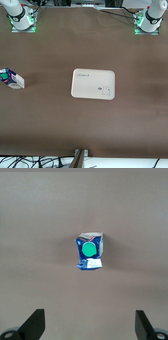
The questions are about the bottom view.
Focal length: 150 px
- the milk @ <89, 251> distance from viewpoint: 13.8 inches
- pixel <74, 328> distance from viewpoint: 24.9 inches
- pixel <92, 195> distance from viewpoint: 20.3 inches
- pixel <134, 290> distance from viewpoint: 22.3 inches
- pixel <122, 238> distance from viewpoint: 21.0 inches
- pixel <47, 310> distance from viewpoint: 24.8 inches
